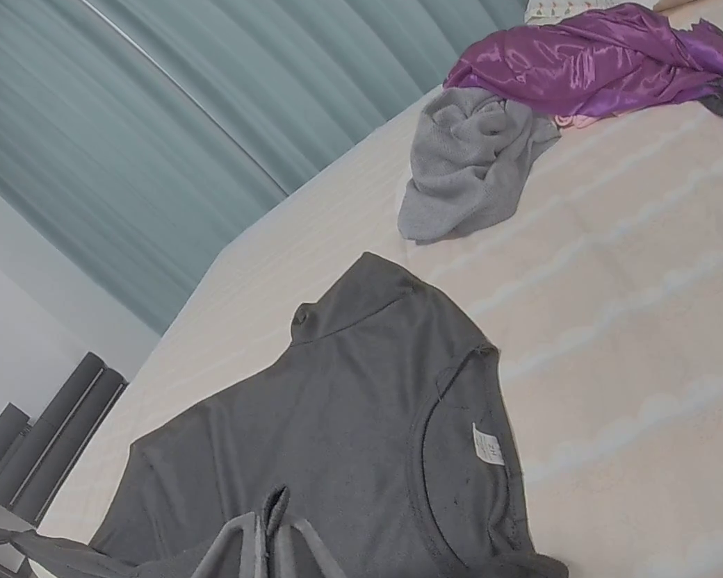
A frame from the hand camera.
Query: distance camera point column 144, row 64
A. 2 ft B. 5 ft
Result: B. 5 ft
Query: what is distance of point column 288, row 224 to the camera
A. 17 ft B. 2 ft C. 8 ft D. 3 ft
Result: D. 3 ft
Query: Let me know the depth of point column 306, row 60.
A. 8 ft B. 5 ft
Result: B. 5 ft
